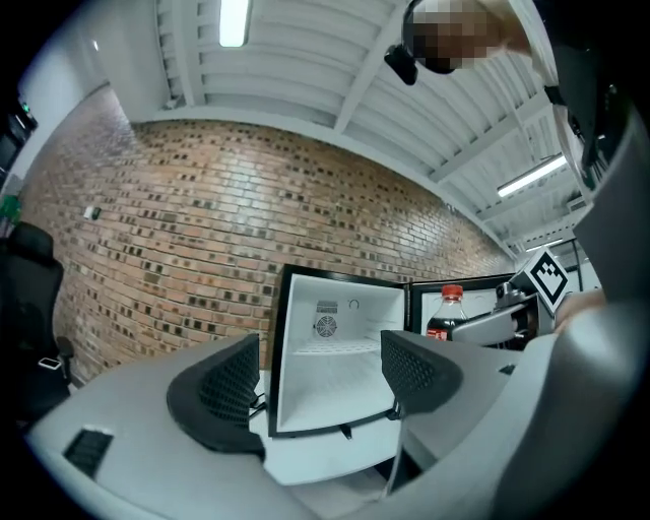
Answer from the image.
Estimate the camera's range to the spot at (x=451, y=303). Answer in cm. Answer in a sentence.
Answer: From the lens, the spot at (x=451, y=303) is about 15.7 cm away.
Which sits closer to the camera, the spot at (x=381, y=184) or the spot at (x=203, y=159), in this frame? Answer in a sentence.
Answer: Of the spot at (x=381, y=184) and the spot at (x=203, y=159), the one in front from the camera's view is the spot at (x=203, y=159).
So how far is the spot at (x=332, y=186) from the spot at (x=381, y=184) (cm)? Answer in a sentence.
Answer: The straight-line distance between the spot at (x=332, y=186) and the spot at (x=381, y=184) is 53.6 cm.
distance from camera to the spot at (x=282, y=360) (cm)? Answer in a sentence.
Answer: In camera coordinates, the spot at (x=282, y=360) has a depth of 30.5 cm.
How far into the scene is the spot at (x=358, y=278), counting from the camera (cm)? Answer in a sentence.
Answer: The spot at (x=358, y=278) is at a depth of 42.5 cm.
